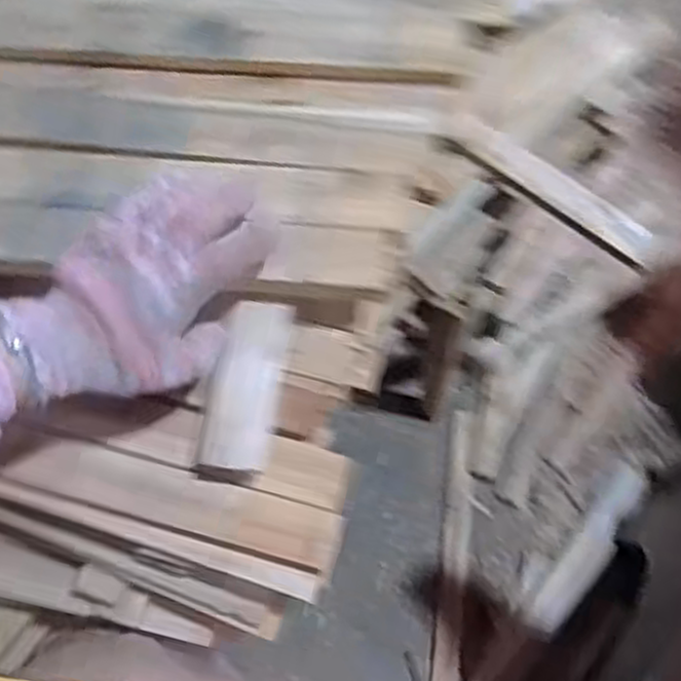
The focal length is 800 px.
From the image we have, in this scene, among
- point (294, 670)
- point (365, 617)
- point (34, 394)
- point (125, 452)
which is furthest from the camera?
point (365, 617)

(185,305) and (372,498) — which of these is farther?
(372,498)

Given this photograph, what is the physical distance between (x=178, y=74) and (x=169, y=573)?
38.3 cm

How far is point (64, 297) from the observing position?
47.5cm

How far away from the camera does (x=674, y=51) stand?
5.874ft

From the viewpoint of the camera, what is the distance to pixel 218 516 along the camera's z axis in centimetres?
59.0

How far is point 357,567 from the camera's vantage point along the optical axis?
1.340m

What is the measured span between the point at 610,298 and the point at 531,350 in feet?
0.552

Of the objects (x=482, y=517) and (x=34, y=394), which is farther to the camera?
(x=482, y=517)

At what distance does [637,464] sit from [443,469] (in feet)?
1.085

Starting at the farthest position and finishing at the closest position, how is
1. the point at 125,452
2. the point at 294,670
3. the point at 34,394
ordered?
1. the point at 294,670
2. the point at 125,452
3. the point at 34,394

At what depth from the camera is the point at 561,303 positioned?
1.447 meters

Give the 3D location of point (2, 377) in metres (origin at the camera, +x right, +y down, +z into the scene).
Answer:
(-0.185, 0.020, 0.428)

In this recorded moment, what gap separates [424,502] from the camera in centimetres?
138.9

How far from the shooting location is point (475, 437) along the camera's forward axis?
4.653ft

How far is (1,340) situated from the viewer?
0.439 m

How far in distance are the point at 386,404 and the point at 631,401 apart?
16.98 inches

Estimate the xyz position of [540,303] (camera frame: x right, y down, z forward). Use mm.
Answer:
(350, -65, 1439)

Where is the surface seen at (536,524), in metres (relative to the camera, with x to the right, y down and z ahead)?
(0.328, 0.309, 1.372)

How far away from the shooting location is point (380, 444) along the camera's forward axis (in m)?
1.394

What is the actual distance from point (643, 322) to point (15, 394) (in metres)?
1.252

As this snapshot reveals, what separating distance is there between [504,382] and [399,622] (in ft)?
1.468

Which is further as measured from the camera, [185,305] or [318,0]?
[318,0]
